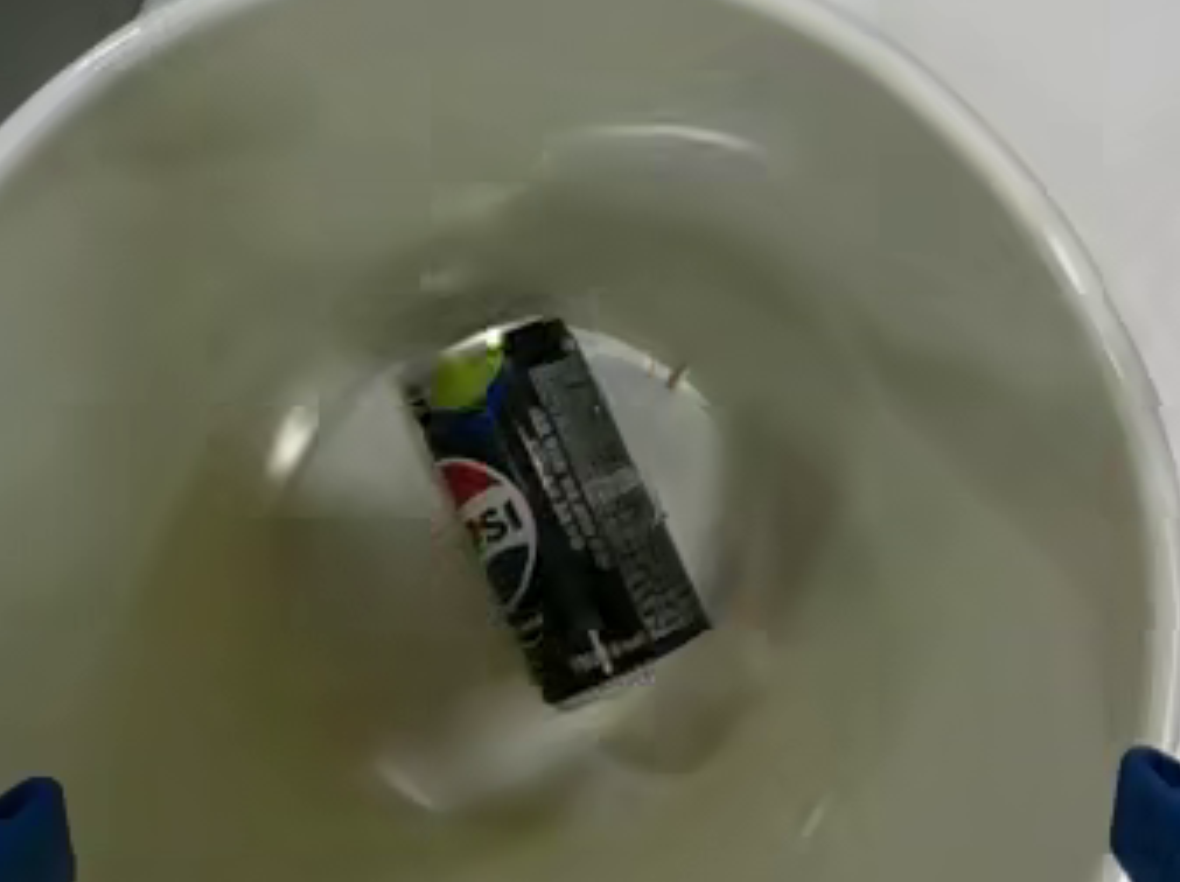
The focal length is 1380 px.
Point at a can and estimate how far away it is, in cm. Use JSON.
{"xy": [554, 512], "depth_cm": 37.7}
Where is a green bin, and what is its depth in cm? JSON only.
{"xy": [912, 159], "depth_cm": 23.0}
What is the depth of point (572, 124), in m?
0.281
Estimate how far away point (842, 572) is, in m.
0.370
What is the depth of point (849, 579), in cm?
36.2
